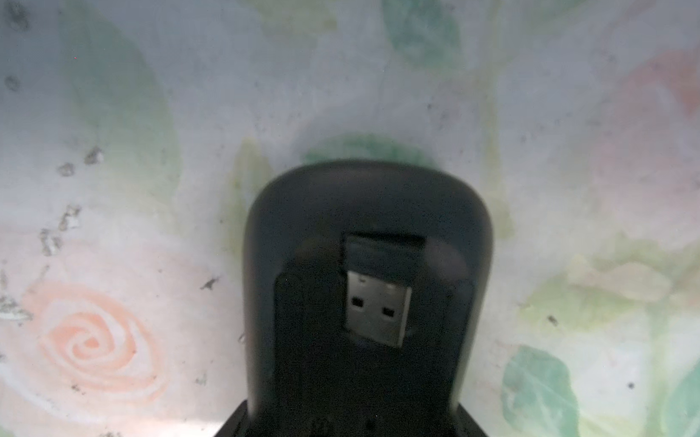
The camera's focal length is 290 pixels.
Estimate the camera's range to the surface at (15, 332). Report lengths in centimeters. about 8.9 centimeters
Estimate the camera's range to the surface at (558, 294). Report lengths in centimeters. about 8.0 centimeters
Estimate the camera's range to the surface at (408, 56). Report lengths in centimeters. about 6.8 centimeters
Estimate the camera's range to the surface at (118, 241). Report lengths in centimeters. about 8.1 centimeters
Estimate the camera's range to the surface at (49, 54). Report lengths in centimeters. about 7.0 centimeters
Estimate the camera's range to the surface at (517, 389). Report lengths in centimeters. about 8.8 centimeters
